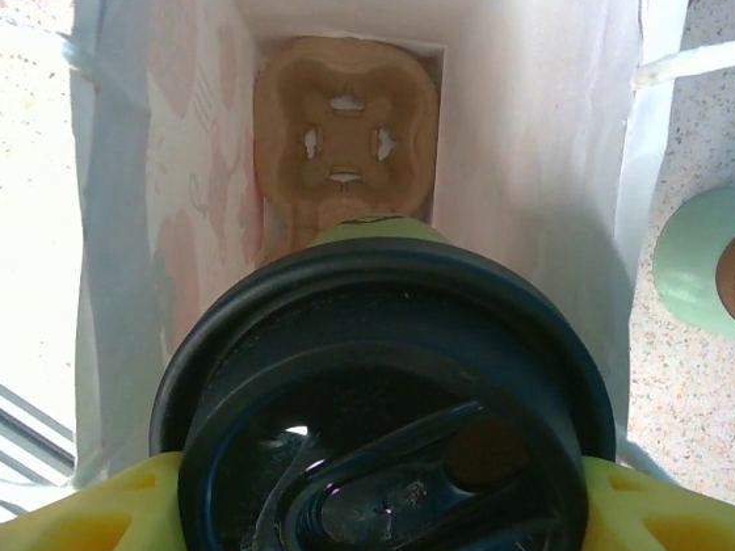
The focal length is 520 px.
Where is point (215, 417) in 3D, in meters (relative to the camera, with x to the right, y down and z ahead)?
(-0.023, 0.021, 0.077)

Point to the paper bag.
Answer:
(546, 172)

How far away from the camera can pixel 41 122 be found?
0.339 meters

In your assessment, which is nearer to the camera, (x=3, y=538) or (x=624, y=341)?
(x=3, y=538)

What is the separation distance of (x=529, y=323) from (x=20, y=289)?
375 mm

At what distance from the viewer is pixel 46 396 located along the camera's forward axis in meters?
0.363

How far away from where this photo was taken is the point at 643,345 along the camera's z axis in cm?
38.0

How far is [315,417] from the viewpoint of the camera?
79 mm

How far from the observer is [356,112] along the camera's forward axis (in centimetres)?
33.5

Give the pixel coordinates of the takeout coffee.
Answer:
(382, 409)

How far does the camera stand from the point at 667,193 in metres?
0.365

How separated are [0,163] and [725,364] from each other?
0.537m

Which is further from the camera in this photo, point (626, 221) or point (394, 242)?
point (626, 221)

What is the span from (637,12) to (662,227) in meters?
0.308

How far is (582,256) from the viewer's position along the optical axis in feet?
0.446

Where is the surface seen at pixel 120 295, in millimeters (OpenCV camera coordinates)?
(-64, 5, 134)

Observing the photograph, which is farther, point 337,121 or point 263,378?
point 337,121

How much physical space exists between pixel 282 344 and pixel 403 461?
1.05 inches

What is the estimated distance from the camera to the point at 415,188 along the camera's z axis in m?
0.316
